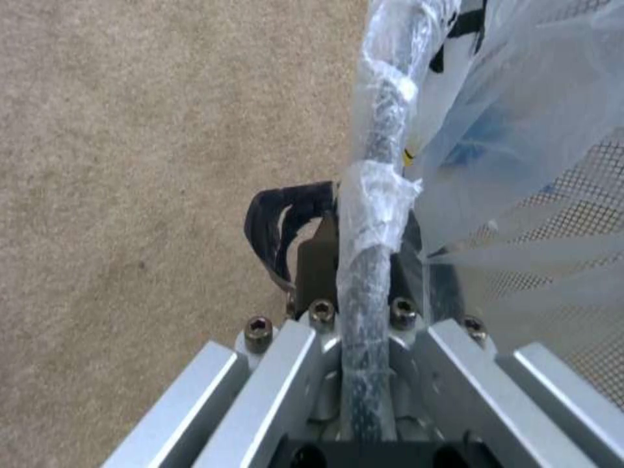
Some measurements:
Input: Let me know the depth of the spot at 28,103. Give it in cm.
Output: About 35.6 centimeters.
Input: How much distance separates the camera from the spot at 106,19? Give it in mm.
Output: Close to 399 millimeters.
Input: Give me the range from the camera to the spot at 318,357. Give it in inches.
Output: Approximately 3.6 inches.
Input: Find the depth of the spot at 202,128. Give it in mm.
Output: Roughly 402 millimeters from the viewpoint.
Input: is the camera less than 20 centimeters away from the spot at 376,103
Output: Yes.
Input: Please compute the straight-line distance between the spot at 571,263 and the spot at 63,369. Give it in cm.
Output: approx 44.8 centimeters
